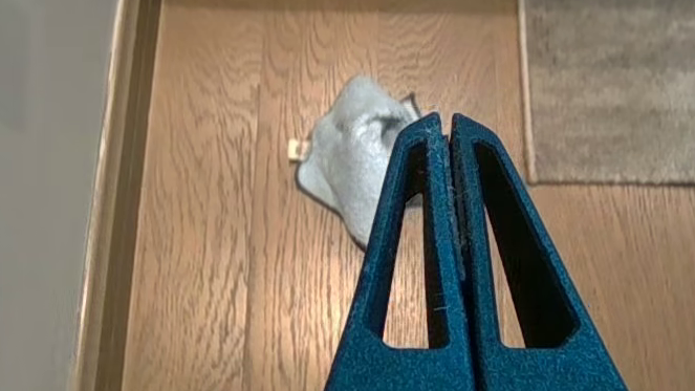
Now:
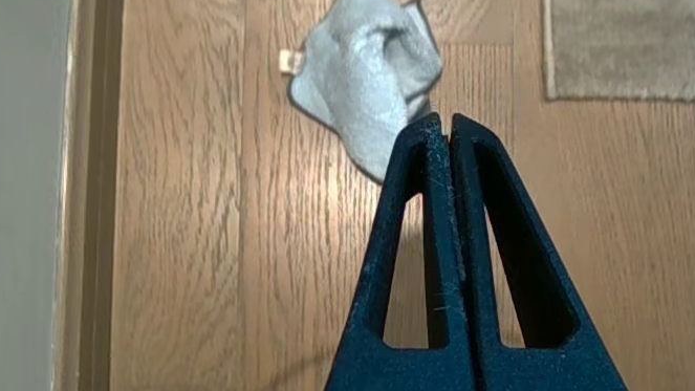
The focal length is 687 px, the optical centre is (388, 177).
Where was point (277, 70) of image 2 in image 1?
[285, 158]
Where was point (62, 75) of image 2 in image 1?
[95, 157]
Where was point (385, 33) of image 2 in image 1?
[383, 121]
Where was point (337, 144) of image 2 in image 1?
[338, 224]
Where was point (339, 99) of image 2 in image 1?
[341, 180]
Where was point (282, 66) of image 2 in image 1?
[290, 154]
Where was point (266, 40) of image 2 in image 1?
[277, 132]
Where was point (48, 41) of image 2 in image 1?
[86, 125]
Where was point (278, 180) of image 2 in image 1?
[284, 257]
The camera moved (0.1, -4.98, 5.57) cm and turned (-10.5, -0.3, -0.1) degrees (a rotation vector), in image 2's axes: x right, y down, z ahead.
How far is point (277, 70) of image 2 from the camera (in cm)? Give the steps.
Same point in image 1: (285, 158)
Lens distortion: small
Corrected for the turn = (285, 158) rotated by (10.5, 0.3, 0.1) degrees = (287, 30)
Parallax in y = 30 - 70 = -40 px
Pixels from centre = 30 - 177 = -147 px
Depth = (focal length * move down - pixels from centre * move ahead) / parallax = (687 * (-4.98) - (-147) * 5.57) / (-40) = (-3421.26 - (-818.79)) / (-40) = -2602.47 / (-40) = 65.1 cm
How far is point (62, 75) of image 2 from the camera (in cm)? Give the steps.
Same point in image 1: (95, 157)
Lens distortion: small
Corrected for the turn = (95, 157) rotated by (10.5, 0.3, 0.1) degrees = (93, 29)
Parallax in y = 29 - 75 = -46 px
Pixels from centre = 29 - 177 = -148 px
Depth = (focal length * move down - pixels from centre * move ahead) / parallax = (687 * (-4.98) - (-148) * 5.57) / (-46) = (-3421.26 - (-824.36)) / (-46) = -2596.9 / (-46) = 56.5 cm
